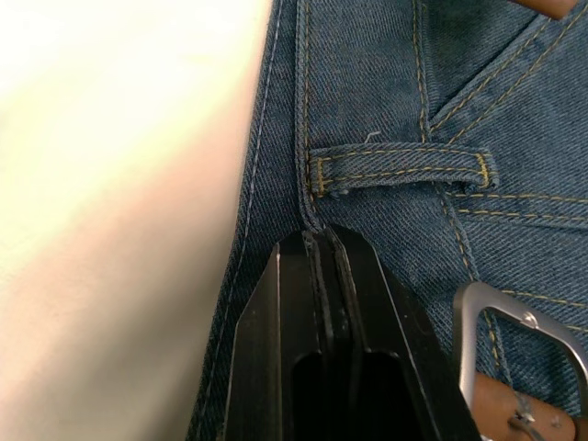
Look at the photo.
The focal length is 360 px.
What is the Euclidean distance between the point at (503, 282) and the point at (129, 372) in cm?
9.9
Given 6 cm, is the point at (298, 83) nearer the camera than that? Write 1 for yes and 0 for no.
0
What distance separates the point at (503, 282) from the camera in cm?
9.6
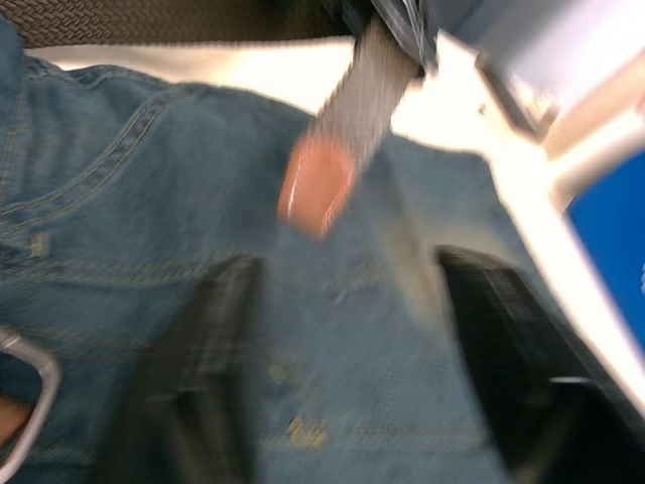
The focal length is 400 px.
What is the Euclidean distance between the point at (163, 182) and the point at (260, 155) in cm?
7.0
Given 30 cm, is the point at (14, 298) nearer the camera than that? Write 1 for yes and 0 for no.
1
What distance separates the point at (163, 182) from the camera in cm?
20.7
